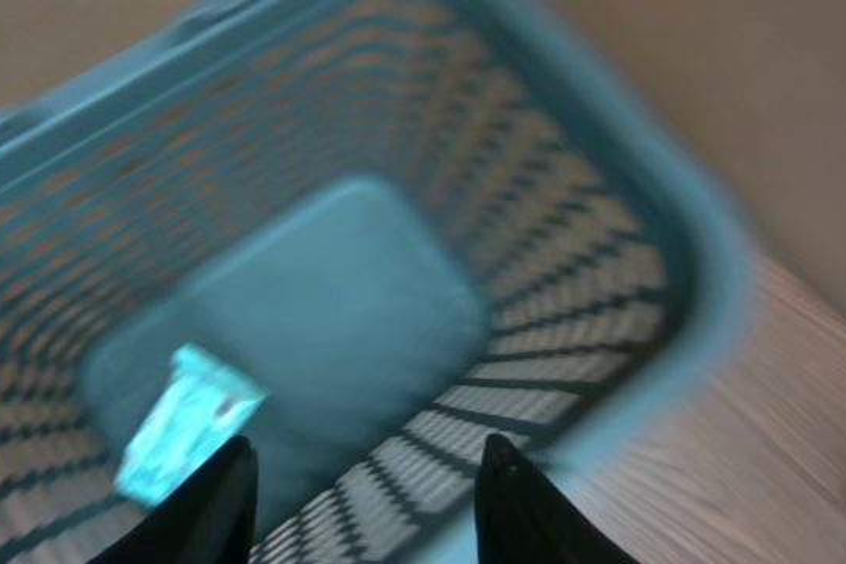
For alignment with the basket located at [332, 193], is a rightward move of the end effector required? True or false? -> False
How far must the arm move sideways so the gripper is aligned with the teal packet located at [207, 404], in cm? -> The arm's lateral step to align the jaws with the teal packet located at [207, 404] is 13 cm left.
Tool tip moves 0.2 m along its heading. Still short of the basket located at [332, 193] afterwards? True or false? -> True
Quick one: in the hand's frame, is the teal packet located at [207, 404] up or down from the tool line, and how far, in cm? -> In gripper coordinates, the vertical correction needed to align with the teal packet located at [207, 404] is 21 cm down.
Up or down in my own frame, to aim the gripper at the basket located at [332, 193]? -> In the gripper frame, the vertical direction toward the basket located at [332, 193] is down.
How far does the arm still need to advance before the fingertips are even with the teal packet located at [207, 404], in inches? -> Along the gripper's pointing direction, the teal packet located at [207, 404] lies ahead of the fingertips by 11 in.
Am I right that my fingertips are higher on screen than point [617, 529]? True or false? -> True.
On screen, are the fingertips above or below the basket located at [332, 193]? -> The fingertips appear below the basket located at [332, 193] in the frame.
